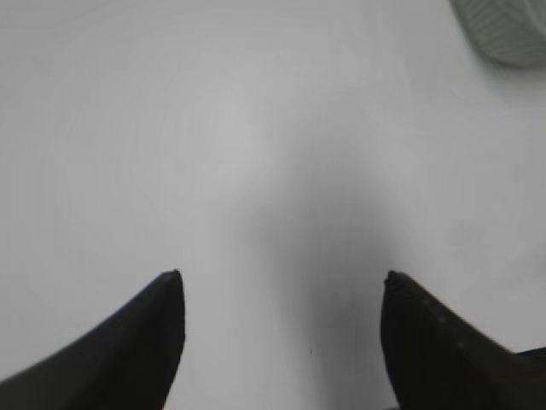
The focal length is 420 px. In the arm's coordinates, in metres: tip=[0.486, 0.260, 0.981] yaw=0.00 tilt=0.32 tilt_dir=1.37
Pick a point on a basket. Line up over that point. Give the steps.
Basket: at (503, 29)
Spot straight below the gripper: (259, 217)
Gap right in the picture ≈ 0.148 m
Gap up in the picture ≈ 0.125 m
Picture right, in the arm's axes = (cos(yaw), sin(yaw)) = (cos(0.00), sin(0.00)) = (1.000, 0.000)
Picture up, in the arm's axes = (-sin(yaw), cos(yaw)) = (0.000, 1.000)
Move = gap right · picture right + gap up · picture up = 0.148 · (1.000, 0.000) + 0.125 · (0.000, 1.000) = (0.148, 0.125) m
New position = tip + move = (0.486, 0.260) + (0.148, 0.125) = (0.634, 0.385) m
Length of the move = √(0.148² + 0.125²) = 0.194 m
Lined up before the move (within 0.02 m)? 0.194 ≥ 0.02, so no
